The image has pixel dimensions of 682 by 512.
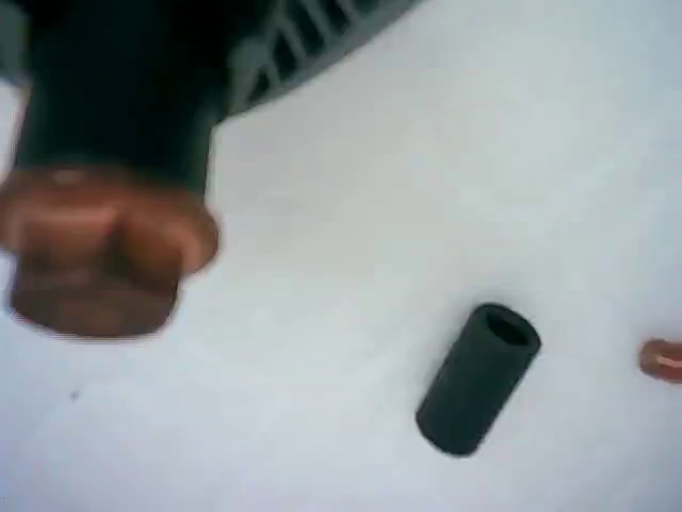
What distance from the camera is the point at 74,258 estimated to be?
58mm

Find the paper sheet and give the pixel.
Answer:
(448,159)

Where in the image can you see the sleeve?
(477, 380)

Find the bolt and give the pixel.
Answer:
[101, 251]
